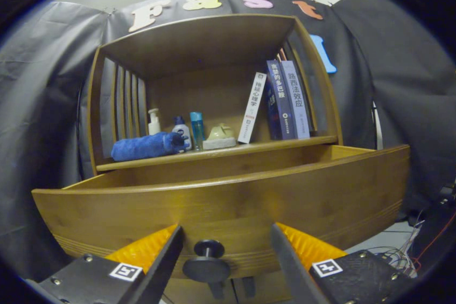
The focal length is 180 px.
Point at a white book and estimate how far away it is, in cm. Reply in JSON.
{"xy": [259, 82], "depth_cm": 47.7}
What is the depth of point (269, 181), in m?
0.14
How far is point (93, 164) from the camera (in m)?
0.32
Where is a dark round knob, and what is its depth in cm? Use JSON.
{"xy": [207, 269], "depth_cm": 11.1}
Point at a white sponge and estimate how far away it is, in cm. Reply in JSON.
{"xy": [218, 143], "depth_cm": 39.0}
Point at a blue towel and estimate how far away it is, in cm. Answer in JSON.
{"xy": [161, 144], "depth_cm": 38.6}
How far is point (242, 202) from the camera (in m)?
0.14
